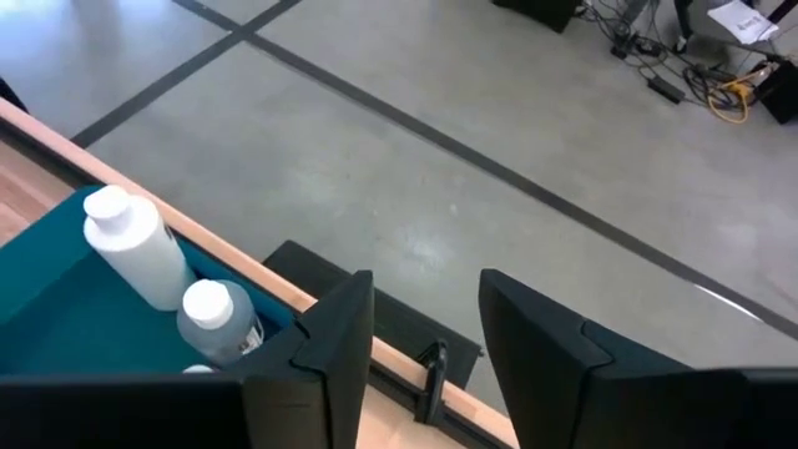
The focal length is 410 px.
Which lateral direction should the white cap near (206,297) be displaced in so that it is horizontally centred in the frame, the camera remaining stationary?
Right.
where is the white bottle near (126,231) relative to the white cap near (206,297) in camera left/right, up/down, forward/back terms?
Left: 7.4 centimetres; up: 4.1 centimetres; forward: 3.3 centimetres.
